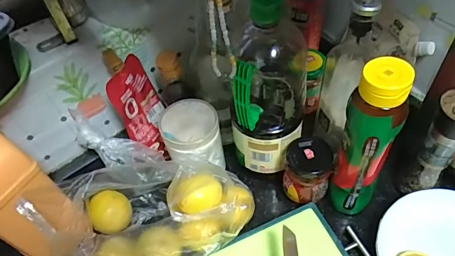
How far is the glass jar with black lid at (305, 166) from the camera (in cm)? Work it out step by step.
Endpoints: (308, 137), (308, 203)
True size ~ 9.7 cm
Size in pixels = 203 - 137 = 66 px
Focal length ~ 370 px
Depth = focal length * true size / size in pixels = 370 * 9.7 / 66 = 54.4 cm
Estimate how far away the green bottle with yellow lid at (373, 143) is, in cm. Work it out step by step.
Endpoints: (394, 57), (342, 213)
True size ~ 21.3 cm
Size in pixels = sqrt((394 - 342)**2 + (213 - 57)**2) = 164 px
Depth = focal length * true size / size in pixels = 370 * 21.3 / 164 = 48.1 cm
